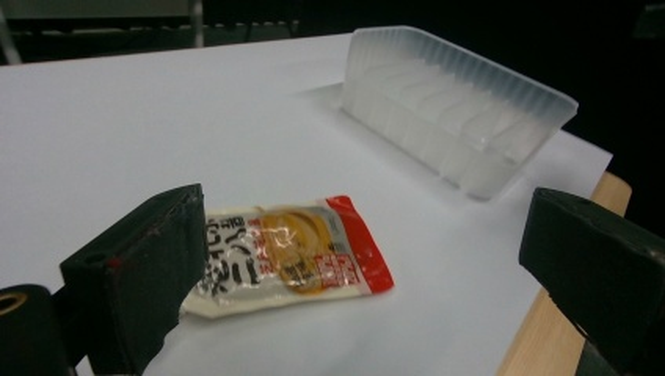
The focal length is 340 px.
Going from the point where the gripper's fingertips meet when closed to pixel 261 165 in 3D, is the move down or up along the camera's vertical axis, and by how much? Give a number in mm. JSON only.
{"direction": "up", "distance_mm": 29}

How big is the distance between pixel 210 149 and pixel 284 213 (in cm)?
11.4

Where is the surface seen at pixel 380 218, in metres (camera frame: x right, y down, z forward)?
(0.041, 0.026, 0.294)

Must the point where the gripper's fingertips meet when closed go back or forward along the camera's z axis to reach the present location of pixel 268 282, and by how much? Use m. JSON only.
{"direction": "forward", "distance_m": 0.094}

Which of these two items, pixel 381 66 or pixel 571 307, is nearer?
pixel 571 307

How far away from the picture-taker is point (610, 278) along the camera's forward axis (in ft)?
0.222

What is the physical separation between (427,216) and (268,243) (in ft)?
0.506

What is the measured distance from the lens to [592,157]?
1.596 feet

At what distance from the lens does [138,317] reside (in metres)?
0.062

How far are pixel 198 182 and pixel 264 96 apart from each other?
0.568ft

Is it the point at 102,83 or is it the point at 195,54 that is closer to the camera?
the point at 102,83

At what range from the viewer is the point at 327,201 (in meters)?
0.284

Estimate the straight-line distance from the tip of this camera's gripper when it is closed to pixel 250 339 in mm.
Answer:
126

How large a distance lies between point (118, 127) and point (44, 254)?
0.470 feet

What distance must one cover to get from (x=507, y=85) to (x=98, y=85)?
457 mm

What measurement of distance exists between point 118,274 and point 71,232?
0.695ft

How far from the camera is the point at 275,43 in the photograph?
0.556 metres

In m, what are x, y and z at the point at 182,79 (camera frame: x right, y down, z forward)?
(-0.178, -0.130, 0.402)

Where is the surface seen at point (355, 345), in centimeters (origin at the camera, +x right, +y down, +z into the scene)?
(1.4, 9.5, 20.4)

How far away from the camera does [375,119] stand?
391mm

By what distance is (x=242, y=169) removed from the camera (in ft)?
0.994

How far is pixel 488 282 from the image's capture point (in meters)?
0.266

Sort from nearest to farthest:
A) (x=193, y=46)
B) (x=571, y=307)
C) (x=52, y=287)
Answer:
1. (x=571, y=307)
2. (x=52, y=287)
3. (x=193, y=46)

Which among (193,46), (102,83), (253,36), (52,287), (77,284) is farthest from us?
(253,36)

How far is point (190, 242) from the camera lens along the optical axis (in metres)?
0.079

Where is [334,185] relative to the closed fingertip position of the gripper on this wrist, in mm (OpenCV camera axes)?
(-8, -10, 201)
